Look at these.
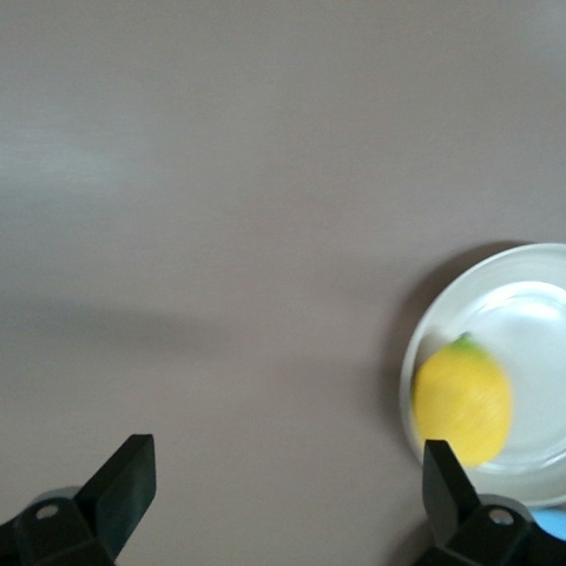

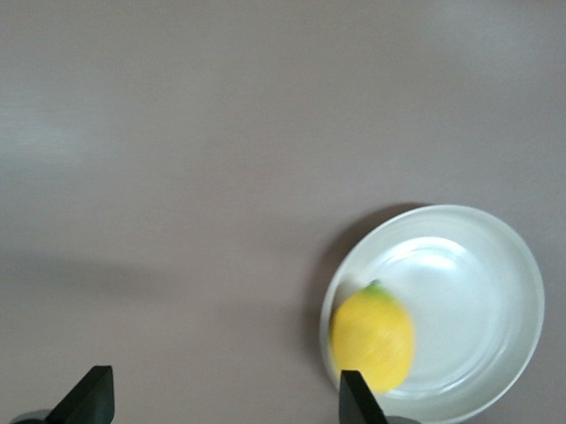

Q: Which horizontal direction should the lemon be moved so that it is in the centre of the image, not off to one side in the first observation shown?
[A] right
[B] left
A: B
